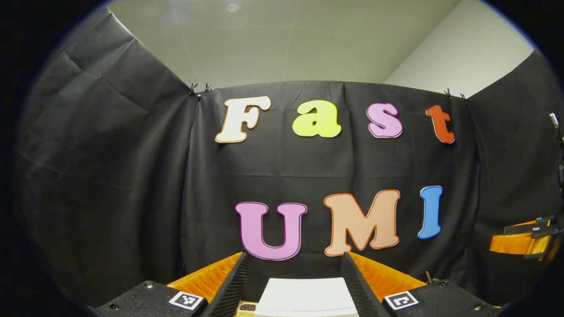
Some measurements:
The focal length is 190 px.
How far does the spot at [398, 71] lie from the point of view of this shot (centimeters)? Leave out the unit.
202.1
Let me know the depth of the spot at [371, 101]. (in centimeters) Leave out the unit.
87.5
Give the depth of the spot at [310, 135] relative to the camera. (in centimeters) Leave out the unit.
86.4
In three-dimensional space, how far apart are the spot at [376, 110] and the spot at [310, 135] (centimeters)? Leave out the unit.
38.0
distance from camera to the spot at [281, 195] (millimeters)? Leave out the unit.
782
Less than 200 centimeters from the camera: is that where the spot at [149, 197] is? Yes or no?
yes
